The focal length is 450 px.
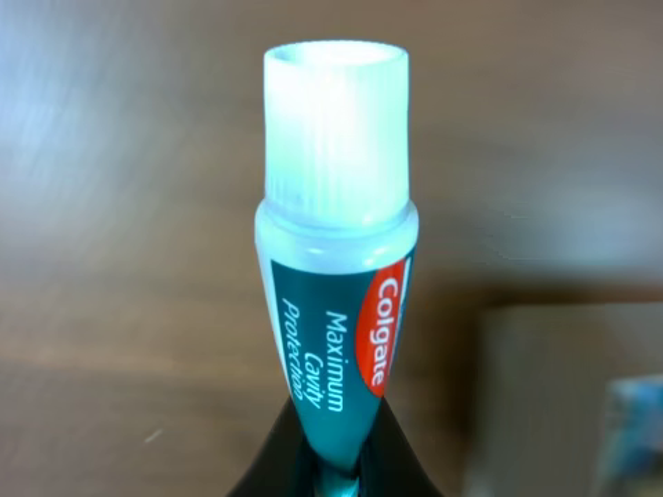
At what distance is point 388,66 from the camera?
5.1 cm

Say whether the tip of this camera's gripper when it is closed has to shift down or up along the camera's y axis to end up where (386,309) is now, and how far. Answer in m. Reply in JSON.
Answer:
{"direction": "up", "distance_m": 0.026}

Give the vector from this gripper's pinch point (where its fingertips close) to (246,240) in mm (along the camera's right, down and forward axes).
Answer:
(-45, -38, 139)

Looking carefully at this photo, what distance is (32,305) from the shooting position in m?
0.22

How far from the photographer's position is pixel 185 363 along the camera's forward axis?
9.52 inches

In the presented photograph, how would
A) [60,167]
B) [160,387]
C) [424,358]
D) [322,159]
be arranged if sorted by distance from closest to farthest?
[322,159]
[60,167]
[160,387]
[424,358]

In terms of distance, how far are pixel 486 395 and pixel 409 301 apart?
0.08 metres

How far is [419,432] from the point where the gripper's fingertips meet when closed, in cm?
20.2

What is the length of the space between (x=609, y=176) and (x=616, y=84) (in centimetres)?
5.2

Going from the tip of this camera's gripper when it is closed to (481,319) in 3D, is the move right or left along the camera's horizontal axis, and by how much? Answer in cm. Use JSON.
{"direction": "right", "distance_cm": 8.8}

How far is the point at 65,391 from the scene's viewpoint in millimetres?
235

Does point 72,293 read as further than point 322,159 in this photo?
Yes

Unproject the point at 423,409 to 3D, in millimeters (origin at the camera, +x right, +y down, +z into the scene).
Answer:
(56, 98, 271)

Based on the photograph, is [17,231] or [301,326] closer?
[301,326]

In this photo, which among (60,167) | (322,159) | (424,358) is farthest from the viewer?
(424,358)

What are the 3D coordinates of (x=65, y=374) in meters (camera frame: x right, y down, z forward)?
(-0.137, 0.065, 0.233)

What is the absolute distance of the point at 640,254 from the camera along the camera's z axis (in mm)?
274

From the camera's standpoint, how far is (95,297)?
0.748 ft

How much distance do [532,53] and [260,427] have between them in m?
0.26

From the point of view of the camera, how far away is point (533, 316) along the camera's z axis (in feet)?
0.88

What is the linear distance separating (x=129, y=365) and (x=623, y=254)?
296 millimetres

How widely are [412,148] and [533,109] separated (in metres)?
0.07

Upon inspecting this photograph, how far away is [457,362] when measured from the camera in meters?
0.27

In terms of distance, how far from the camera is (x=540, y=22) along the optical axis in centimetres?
23.7

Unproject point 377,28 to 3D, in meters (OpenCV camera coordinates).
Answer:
(0.023, -0.111, 0.225)

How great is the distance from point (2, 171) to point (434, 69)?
217 millimetres

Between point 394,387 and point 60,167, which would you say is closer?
point 60,167
